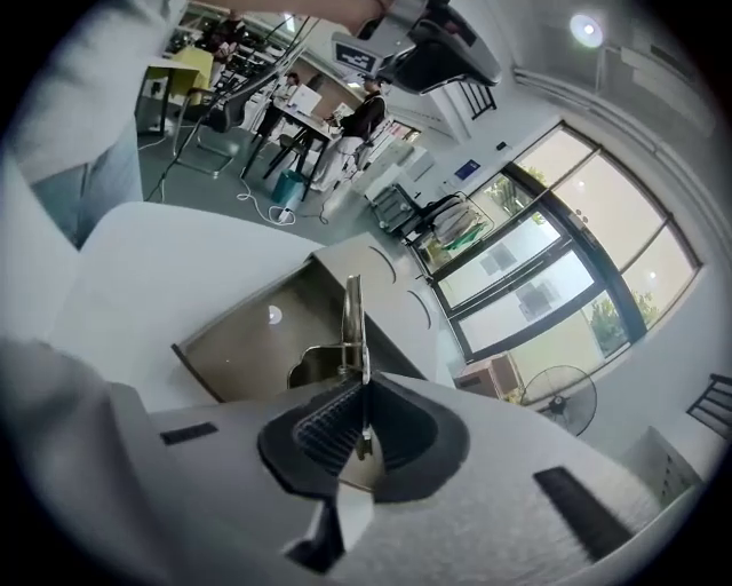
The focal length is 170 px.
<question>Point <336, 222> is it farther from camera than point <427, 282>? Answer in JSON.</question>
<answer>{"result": false}</answer>
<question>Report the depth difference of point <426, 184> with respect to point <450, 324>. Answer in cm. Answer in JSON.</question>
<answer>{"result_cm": 57}</answer>
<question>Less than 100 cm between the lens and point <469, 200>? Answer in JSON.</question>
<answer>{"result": false}</answer>
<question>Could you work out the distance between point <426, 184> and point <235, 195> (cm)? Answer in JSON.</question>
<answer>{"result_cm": 371}</answer>
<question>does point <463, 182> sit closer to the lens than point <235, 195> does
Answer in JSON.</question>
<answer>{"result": false}</answer>
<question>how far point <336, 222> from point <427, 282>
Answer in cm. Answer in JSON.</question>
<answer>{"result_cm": 201}</answer>
